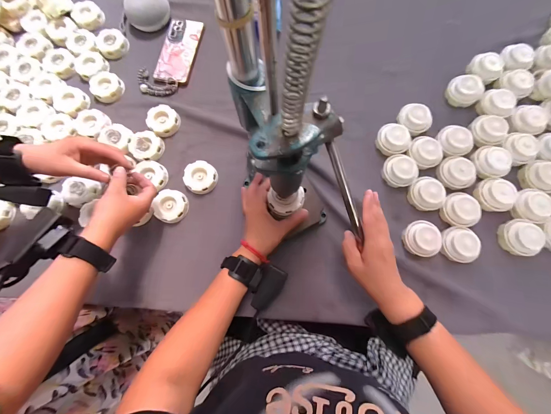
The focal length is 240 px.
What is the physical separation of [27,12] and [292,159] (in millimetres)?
757

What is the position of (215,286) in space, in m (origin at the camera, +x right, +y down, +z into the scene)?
(-0.088, 0.117, 0.346)

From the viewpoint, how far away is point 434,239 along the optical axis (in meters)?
0.402

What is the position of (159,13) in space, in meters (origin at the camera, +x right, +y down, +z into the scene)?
(-0.258, -0.429, 0.523)

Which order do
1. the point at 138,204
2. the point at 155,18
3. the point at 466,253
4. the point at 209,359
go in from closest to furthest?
1. the point at 209,359
2. the point at 138,204
3. the point at 466,253
4. the point at 155,18

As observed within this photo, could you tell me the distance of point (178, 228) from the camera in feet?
1.505

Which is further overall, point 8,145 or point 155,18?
point 155,18

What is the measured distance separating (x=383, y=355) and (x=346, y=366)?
0.239 ft

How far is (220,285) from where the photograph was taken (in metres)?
0.347

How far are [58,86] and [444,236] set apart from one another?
0.834m

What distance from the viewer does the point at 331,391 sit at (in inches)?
8.92

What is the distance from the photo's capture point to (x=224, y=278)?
13.84 inches

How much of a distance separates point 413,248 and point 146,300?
0.487m

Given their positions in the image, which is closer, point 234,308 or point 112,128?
point 234,308

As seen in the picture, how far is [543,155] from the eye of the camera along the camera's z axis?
0.450m

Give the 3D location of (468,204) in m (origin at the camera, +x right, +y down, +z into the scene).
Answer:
(0.343, -0.005, 0.418)

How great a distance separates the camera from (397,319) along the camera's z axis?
0.317m

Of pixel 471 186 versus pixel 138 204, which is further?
pixel 471 186

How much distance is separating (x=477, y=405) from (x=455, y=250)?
8.90 inches

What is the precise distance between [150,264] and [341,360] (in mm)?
370

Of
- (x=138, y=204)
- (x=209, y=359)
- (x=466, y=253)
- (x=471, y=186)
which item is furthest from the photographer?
(x=471, y=186)

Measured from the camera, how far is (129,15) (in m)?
0.523

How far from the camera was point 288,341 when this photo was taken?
0.402 m
